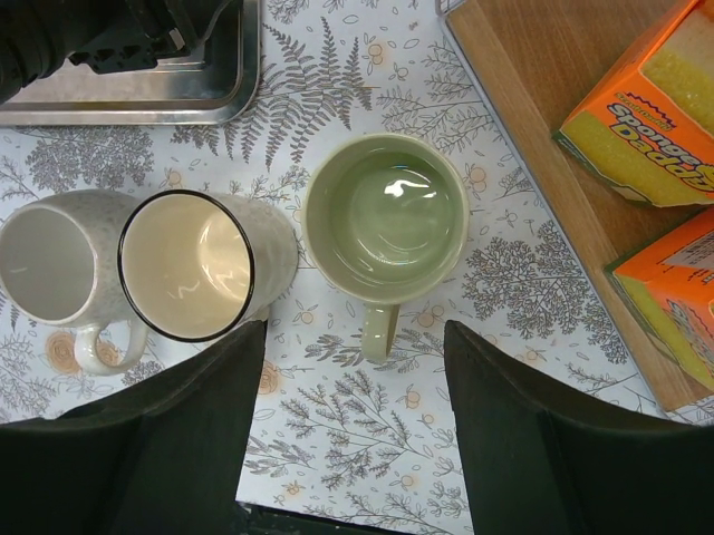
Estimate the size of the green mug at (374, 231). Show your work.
Real span ~ 8.6 cm
Edge pixels: (335, 286), (435, 150)
Span in the image = sqrt((435 - 335)**2 + (286 - 150)**2) = 169 px
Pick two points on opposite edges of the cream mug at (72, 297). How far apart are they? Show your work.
Real span ~ 11.1 cm
Edge pixels: (65, 193), (78, 363)
Span in the image = sqrt((78 - 65)**2 + (363 - 193)**2) = 170 px
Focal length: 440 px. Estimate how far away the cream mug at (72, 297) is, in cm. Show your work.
Distance from the camera = focal length * real span / span in the image = 440 * 11.1 / 170 = 28.7 cm
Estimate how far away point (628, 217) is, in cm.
26.7
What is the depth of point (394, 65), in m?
0.295
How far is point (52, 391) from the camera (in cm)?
39.5
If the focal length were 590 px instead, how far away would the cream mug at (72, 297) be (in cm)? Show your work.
Distance from the camera = focal length * real span / span in the image = 590 * 11.1 / 170 = 38.5 cm
